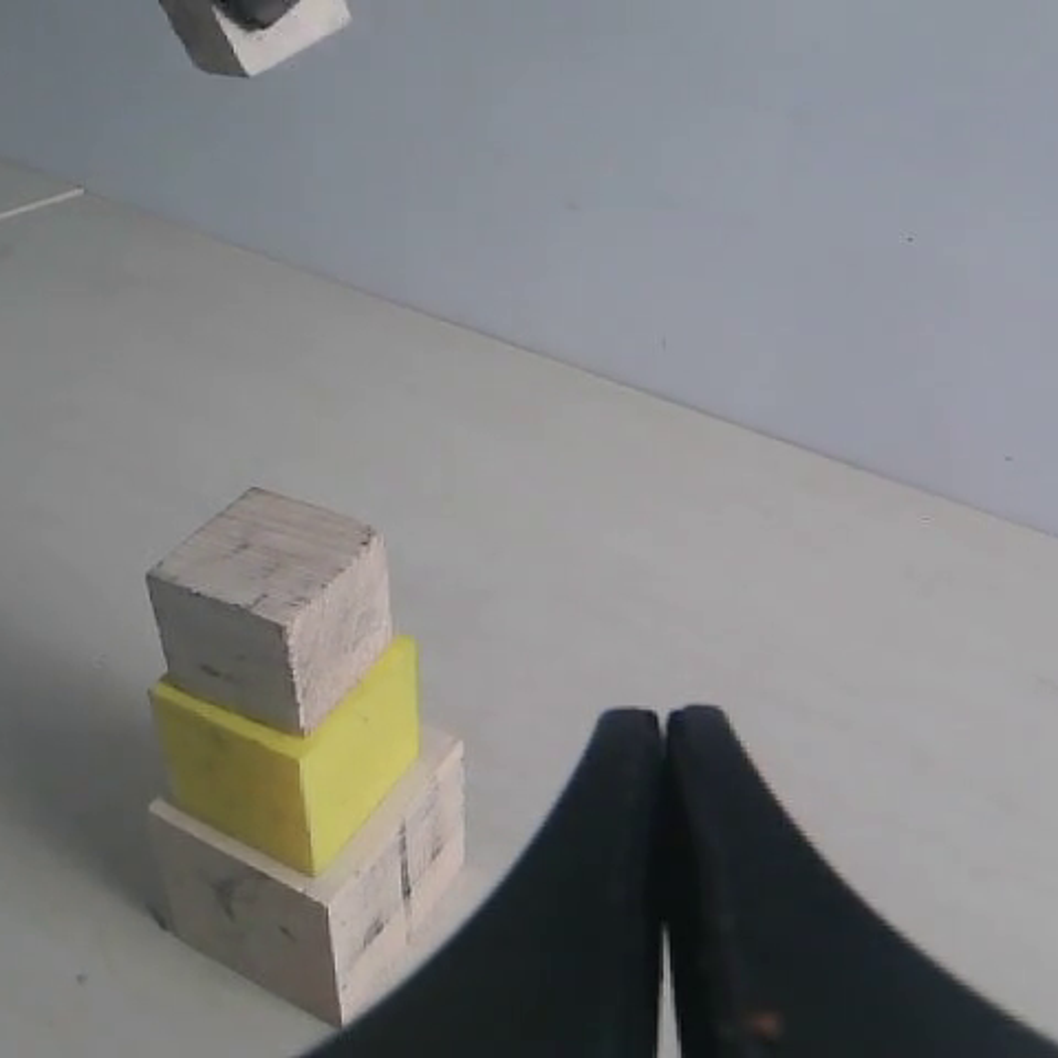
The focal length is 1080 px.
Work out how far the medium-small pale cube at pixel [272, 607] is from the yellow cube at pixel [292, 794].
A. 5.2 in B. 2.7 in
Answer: B.
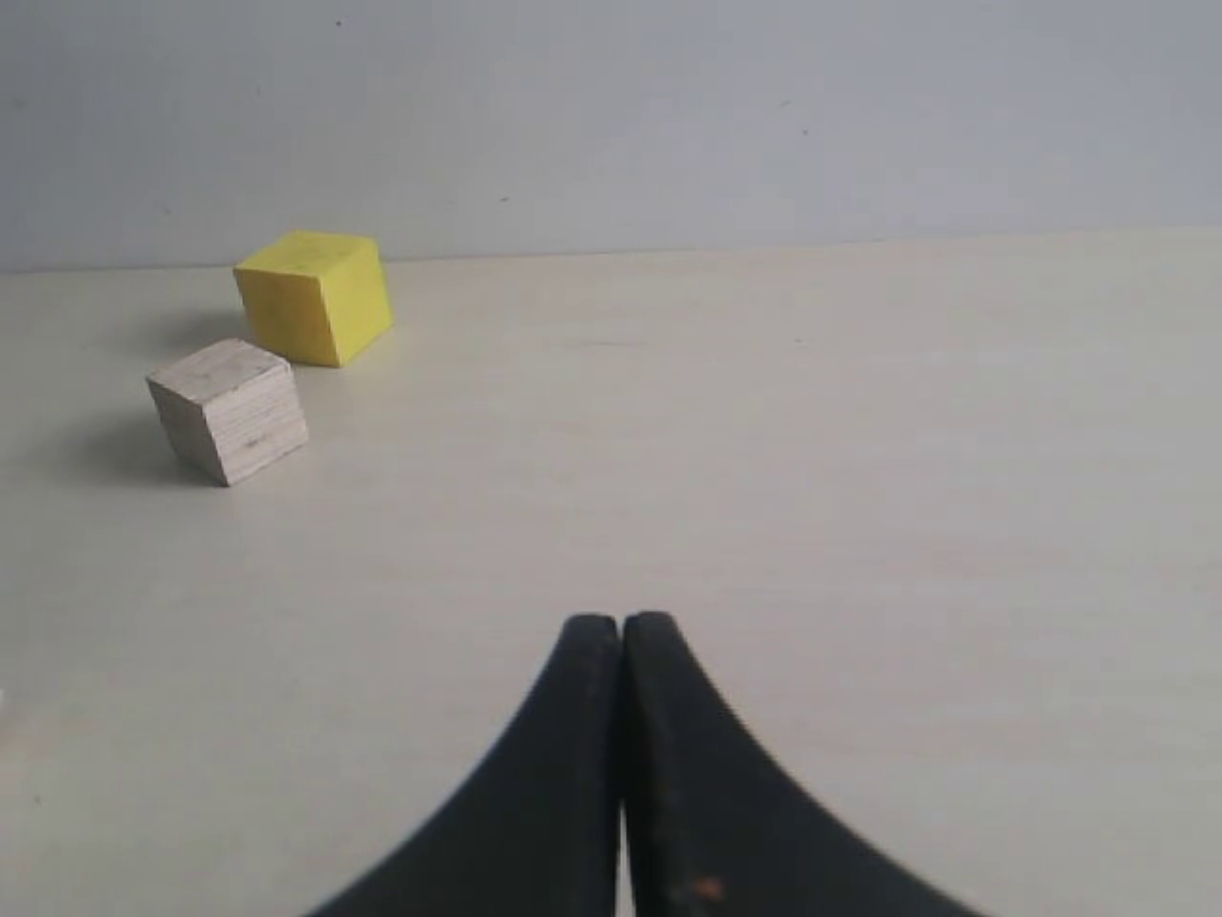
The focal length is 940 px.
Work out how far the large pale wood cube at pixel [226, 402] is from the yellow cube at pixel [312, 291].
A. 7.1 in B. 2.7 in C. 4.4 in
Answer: C.
